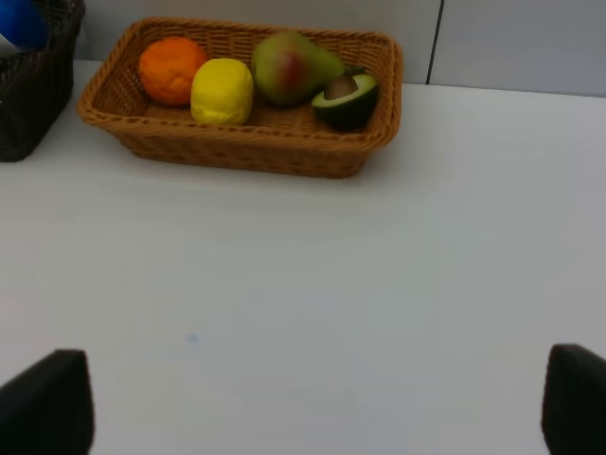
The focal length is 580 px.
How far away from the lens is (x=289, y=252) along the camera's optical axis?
501 mm

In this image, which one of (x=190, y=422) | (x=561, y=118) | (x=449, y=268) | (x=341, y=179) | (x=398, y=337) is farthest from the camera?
(x=561, y=118)

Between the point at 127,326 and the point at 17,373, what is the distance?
0.08m

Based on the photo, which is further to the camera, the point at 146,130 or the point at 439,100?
the point at 439,100

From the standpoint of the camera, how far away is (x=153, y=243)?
50.7 cm

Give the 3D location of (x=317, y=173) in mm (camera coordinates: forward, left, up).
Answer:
(561, -12, 53)

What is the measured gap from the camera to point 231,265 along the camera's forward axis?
490 mm

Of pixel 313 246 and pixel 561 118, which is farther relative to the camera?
pixel 561 118

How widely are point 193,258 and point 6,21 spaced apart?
262mm

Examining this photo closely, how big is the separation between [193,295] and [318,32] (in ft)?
1.09

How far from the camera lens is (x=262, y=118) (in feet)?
2.02

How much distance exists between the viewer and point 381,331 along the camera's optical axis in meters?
0.45

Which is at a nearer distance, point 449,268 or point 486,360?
point 486,360

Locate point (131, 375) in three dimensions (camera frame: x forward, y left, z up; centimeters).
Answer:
(41.9, 12.6, -10.6)

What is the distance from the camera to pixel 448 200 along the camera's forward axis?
21.54 inches

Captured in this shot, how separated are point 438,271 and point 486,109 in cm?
24.6

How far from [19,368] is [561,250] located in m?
0.45

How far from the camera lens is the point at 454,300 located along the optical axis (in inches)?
18.46

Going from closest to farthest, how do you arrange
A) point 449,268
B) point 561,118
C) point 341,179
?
point 449,268 → point 341,179 → point 561,118

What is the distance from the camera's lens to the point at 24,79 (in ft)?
1.73

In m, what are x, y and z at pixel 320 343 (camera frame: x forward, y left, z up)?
(0.439, -0.012, -0.088)

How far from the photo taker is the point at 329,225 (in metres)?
0.52

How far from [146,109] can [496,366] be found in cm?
43.2
